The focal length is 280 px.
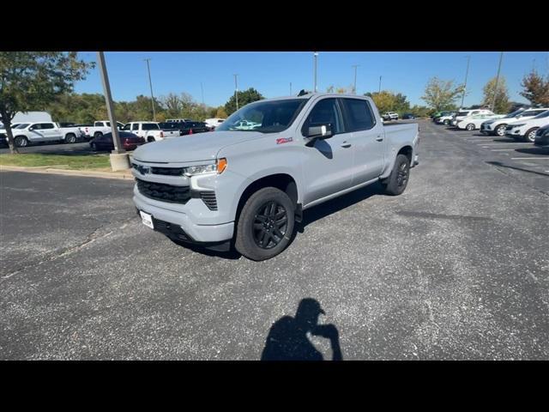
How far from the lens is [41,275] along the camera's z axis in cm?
321

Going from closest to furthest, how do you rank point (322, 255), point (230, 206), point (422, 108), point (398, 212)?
point (230, 206) → point (322, 255) → point (398, 212) → point (422, 108)

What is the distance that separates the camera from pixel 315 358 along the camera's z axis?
1944 mm

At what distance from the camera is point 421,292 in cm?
263

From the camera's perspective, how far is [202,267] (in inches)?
127

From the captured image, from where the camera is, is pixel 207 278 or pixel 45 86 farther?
pixel 45 86

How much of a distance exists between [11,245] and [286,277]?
13.5 feet

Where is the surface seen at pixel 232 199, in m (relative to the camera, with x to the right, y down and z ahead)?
(-0.42, -0.06, 2.77)

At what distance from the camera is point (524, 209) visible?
4770 millimetres

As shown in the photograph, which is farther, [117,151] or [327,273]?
[117,151]

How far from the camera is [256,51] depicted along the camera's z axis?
332cm

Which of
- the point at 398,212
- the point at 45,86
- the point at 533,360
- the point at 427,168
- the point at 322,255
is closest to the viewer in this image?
the point at 533,360

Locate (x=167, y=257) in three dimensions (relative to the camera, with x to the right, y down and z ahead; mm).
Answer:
(-1349, 656, 3480)

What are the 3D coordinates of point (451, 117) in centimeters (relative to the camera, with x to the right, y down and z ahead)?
(2263, -1134, 3519)

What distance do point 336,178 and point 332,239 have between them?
882 mm

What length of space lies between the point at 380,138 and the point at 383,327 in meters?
3.52

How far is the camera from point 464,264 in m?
3.08

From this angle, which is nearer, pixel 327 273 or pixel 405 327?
pixel 405 327

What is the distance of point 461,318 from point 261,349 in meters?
1.65

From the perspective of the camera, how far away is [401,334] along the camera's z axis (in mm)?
2121

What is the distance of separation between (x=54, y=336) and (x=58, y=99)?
15821 mm

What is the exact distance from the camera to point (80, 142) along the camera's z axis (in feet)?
87.4

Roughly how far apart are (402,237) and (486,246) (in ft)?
3.18
